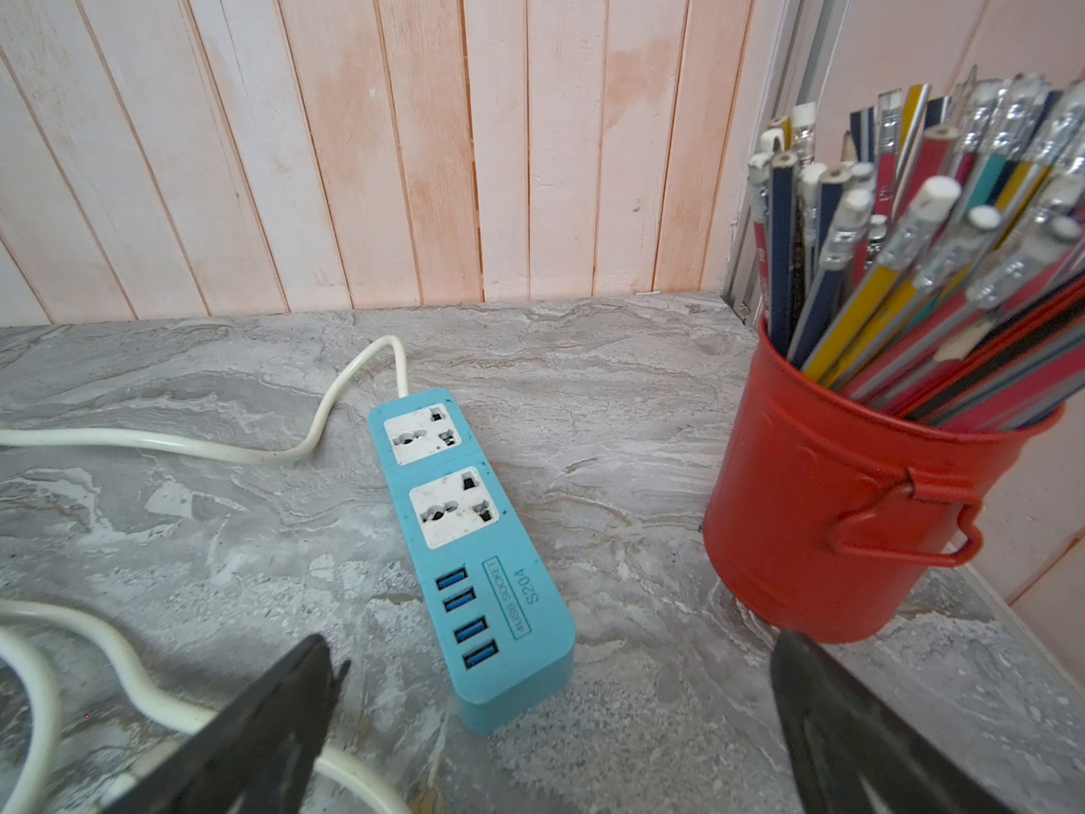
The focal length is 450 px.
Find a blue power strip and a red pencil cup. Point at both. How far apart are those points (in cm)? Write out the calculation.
Blue power strip: at (501, 617), depth ≈ 18.1 cm
Red pencil cup: at (845, 496), depth ≈ 16.1 cm
Offset across the image ≈ 13.4 cm
Depth offset = 18.1 - 16.1 = 2.0 cm
Total distance = √(offset across the image² + depth offset²) = √(13.4² + 2.0²) = 13.5 cm
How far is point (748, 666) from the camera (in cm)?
19.7
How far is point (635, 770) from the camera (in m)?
0.169
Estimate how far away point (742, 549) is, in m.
0.210
